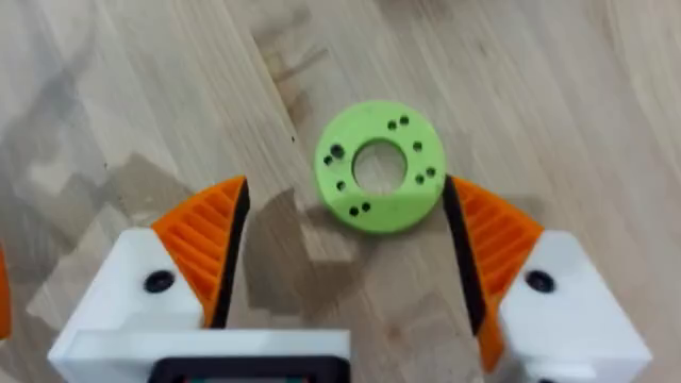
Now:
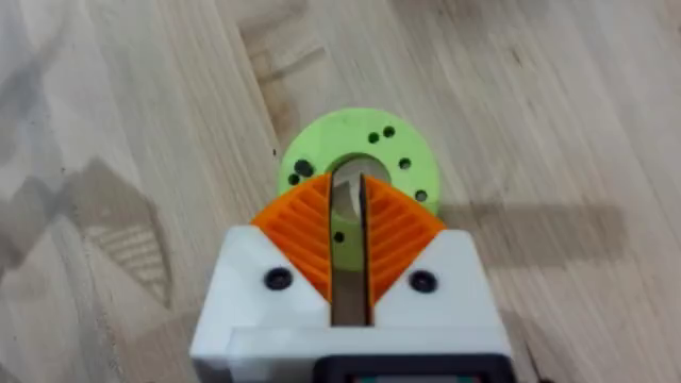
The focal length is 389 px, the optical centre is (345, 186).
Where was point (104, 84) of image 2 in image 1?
[135, 88]
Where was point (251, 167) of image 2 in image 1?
[274, 152]
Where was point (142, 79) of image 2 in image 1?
[169, 82]
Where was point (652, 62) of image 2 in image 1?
[586, 51]
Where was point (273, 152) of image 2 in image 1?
[292, 139]
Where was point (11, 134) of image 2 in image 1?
[52, 137]
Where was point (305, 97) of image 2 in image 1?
[315, 91]
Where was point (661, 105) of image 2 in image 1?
[593, 85]
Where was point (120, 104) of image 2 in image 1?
[152, 105]
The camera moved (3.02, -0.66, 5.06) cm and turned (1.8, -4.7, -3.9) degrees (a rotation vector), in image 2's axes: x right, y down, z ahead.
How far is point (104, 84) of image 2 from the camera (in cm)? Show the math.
In image 1: (135, 88)
Lens distortion: small
With the camera's turn undone = (135, 88) rotated by (-1.8, 4.7, 3.9) degrees = (182, 92)
Shift in x = 182 - 104 = 78 px
Pixels from centre = 182 - 345 = -163 px
Depth = (focal length * move right - pixels from centre * move ahead) / shift = (389 * 3.02 - (-163) * 5.06) / 78 = (1174.78 - (-824.78)) / 78 = 1999.56 / 78 = 25.6 cm
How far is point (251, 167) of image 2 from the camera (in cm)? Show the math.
In image 1: (274, 152)
Lens distortion: small
With the camera's turn undone = (274, 152) rotated by (-1.8, 4.7, 3.9) degrees = (309, 161)
Shift in x = 309 - 251 = 58 px
Pixels from centre = 309 - 345 = -36 px
Depth = (focal length * move right - pixels from centre * move ahead) / shift = (389 * 3.02 - (-36) * 5.06) / 58 = (1174.78 - (-182.16)) / 58 = 1356.94 / 58 = 23.4 cm
